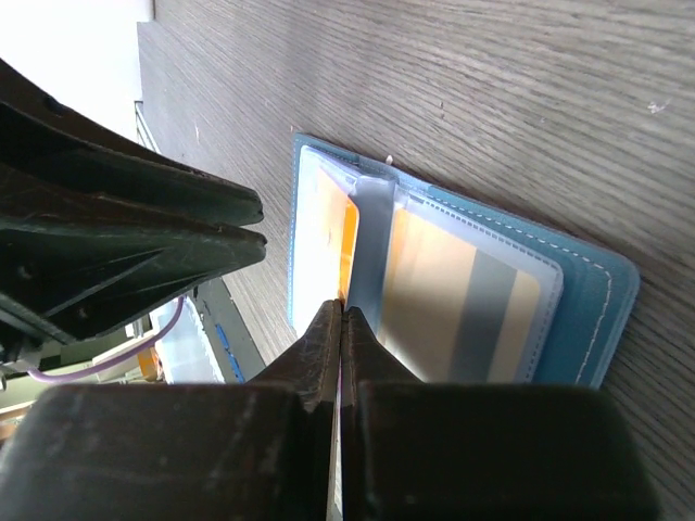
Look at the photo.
<question>what is distance between the point at <622, 272> and the point at <597, 110>
Give it in centimetres.</question>
<answer>3.4</answer>
<question>Can you tell how far the point at <670, 473> is from the camera in centimetres?</question>
<answer>8.4</answer>
<question>How much distance separates the camera from the point at <622, 272> in centimetres?</question>
<answer>8.5</answer>
<question>Compute the norm of the vector from the point at <34, 332> to the point at <293, 380>. Give it in centimetres.</question>
<answer>12.4</answer>
<question>please estimate depth for the point at <293, 380>
Give it in centimetres.</question>
<answer>8.0</answer>
<question>camera to the point at <34, 332> longer than camera to the point at <624, 168>?</question>
<answer>yes</answer>
